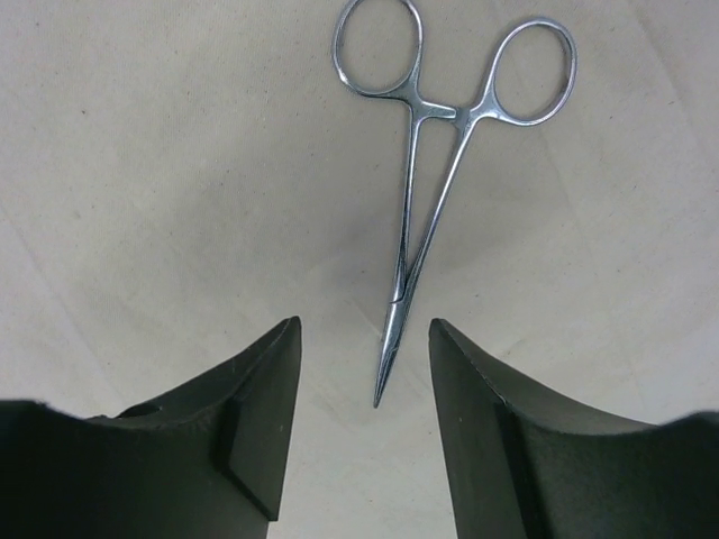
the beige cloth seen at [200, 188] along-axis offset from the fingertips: 4.3 cm.
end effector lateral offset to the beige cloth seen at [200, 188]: 5.9 cm left.
